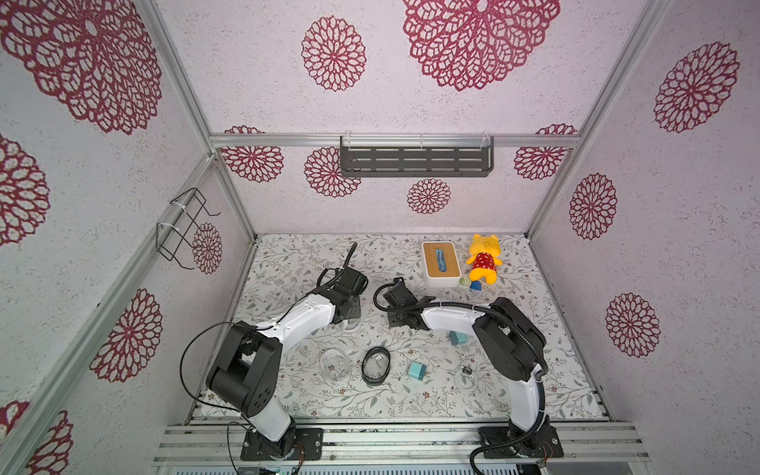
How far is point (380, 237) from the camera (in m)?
1.241
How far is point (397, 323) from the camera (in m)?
0.896
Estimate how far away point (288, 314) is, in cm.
55.3
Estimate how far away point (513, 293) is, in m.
1.060
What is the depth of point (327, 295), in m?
0.655
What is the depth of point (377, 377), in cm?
82.8
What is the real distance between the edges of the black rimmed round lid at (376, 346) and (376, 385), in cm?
11.0
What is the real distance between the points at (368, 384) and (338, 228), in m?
0.664
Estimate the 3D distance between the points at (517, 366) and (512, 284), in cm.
63.1
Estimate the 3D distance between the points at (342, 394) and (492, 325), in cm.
50.7
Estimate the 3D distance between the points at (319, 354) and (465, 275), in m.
0.593
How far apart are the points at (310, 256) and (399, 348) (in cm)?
50.9
